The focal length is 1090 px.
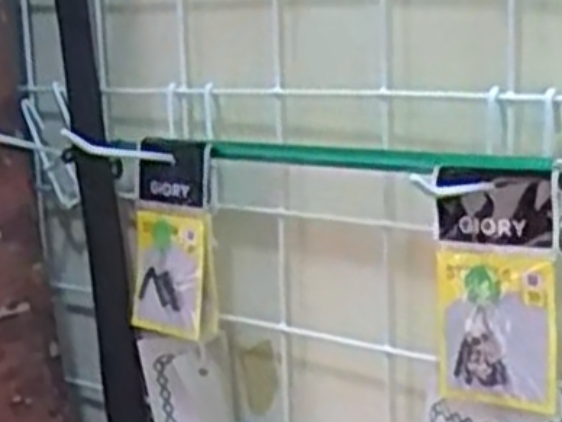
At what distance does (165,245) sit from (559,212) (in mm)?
207

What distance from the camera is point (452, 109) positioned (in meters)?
0.48

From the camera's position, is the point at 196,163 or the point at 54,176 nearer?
the point at 196,163

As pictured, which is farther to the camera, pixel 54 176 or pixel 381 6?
pixel 54 176

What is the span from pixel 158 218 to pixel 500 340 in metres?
0.20

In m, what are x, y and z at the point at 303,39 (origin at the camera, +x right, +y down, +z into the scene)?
(0.010, -0.082, 0.532)

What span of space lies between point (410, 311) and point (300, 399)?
0.09 m

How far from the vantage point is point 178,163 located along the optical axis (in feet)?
1.78

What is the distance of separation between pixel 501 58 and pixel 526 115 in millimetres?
25

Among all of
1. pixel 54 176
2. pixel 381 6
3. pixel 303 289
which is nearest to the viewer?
pixel 381 6

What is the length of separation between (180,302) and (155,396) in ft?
0.24

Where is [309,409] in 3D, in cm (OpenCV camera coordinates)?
(1.4, 10.1, 55.7)

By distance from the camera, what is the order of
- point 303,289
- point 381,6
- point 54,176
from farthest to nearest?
point 54,176 → point 303,289 → point 381,6

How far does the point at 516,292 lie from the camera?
1.433ft

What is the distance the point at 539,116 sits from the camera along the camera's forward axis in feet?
1.51

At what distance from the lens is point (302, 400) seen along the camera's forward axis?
1.831ft

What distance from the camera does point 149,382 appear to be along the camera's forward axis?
0.59 metres

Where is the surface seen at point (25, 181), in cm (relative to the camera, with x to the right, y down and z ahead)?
(-13.6, -1.6, 57.4)

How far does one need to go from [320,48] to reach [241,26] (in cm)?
4.4

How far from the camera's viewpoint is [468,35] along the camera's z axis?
470 millimetres

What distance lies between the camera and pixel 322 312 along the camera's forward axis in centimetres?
54.5

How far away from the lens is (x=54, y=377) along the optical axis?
584mm
